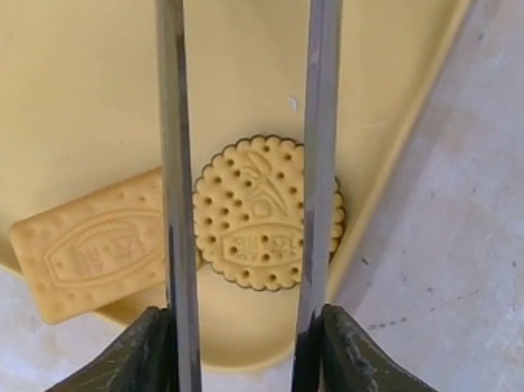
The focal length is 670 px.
Estimate the rectangular biscuit near (89, 245)'s real width, not how big it looks in the image. Answer: 47mm
